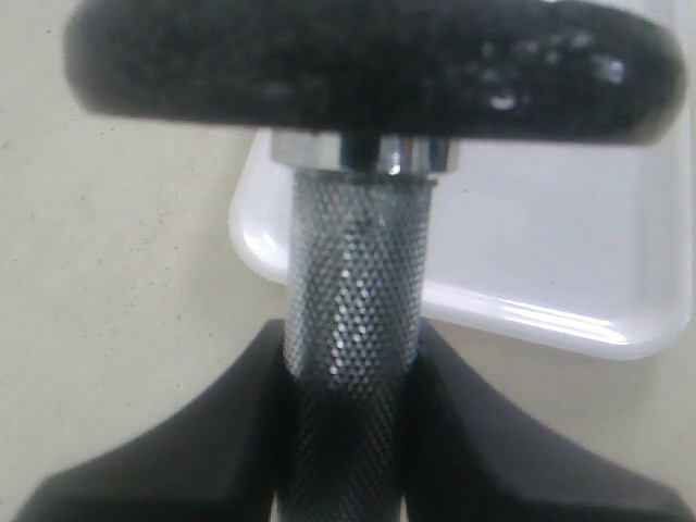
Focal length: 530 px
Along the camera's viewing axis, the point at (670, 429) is 194 millimeters out.
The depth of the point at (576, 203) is 236 millimeters.
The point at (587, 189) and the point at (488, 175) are 43 millimeters apart.
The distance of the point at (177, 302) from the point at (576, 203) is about 179 millimeters.
